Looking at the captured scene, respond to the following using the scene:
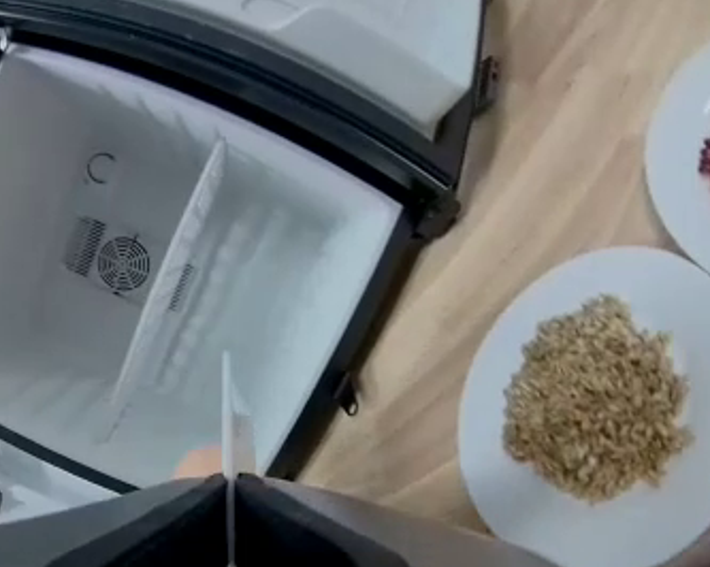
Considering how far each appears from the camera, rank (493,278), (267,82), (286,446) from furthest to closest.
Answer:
(286,446)
(493,278)
(267,82)

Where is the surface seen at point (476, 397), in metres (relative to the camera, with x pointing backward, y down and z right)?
(-0.197, 0.067, 0.077)

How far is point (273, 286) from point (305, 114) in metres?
0.285

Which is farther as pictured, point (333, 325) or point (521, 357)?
point (333, 325)

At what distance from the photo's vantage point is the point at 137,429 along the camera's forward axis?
0.312m

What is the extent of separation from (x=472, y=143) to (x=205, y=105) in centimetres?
26.9

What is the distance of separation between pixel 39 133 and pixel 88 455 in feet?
1.270

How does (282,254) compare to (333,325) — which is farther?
(282,254)

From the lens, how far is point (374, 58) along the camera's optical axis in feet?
0.734

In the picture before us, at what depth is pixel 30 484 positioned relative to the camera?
4.062 feet

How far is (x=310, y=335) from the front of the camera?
349 mm

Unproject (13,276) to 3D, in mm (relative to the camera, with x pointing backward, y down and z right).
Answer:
(-277, -25, -451)

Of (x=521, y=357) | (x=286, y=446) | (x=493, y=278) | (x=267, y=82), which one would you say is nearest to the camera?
(x=521, y=357)

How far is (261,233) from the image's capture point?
1.521 feet

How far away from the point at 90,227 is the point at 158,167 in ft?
0.455

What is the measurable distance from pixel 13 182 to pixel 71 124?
0.117 metres

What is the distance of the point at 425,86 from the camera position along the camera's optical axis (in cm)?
23.8

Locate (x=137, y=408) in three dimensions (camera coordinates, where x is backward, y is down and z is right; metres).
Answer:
(-0.352, 0.173, -0.291)

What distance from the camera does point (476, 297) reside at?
0.848 feet

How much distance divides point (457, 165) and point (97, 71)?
327 mm

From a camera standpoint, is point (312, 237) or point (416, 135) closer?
point (416, 135)

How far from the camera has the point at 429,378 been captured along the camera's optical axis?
10.17 inches

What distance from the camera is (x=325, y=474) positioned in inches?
11.65
